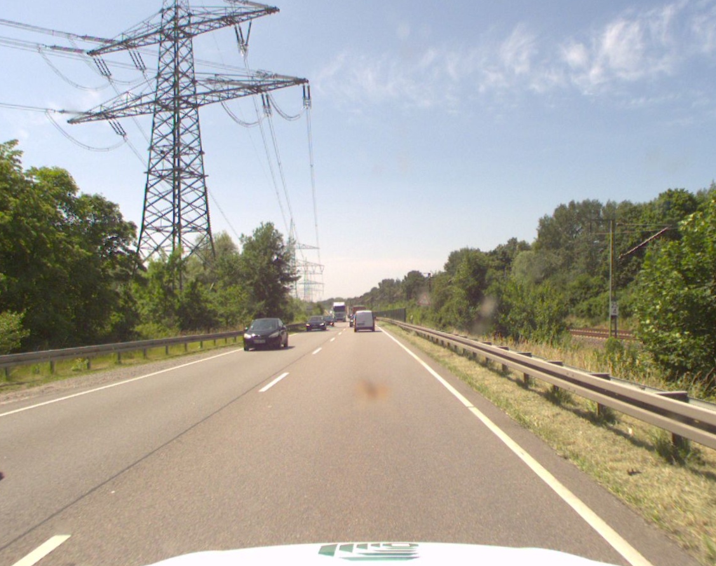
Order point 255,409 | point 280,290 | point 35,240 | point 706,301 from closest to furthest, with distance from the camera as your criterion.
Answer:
point 255,409 → point 706,301 → point 35,240 → point 280,290

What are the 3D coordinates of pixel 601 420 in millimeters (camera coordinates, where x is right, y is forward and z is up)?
(3106, 7783, -1741)

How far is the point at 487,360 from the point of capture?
15.9m

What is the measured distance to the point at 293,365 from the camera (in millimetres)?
18447

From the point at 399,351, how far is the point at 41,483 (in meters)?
18.5

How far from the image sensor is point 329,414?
9.13 meters

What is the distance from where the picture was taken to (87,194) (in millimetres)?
33206

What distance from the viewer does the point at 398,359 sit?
19.4 meters

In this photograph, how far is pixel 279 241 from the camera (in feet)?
197

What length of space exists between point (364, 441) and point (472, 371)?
7689 mm

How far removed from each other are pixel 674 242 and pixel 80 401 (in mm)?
11921

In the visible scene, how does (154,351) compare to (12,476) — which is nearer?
(12,476)

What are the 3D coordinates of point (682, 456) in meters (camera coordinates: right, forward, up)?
(3.09, 5.81, -1.64)

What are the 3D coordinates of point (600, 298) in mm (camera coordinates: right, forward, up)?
(30193, 76863, -2019)

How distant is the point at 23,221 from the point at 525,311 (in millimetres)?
26230

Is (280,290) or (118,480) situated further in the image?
(280,290)

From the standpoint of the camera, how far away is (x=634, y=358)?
15.5m

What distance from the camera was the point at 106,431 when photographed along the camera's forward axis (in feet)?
26.4

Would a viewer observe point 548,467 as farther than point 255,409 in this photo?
No

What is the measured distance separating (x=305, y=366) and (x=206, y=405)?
748 cm

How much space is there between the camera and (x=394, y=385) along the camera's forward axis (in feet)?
41.3

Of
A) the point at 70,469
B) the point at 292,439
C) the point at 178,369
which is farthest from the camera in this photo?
the point at 178,369

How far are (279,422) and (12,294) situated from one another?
21.7 m
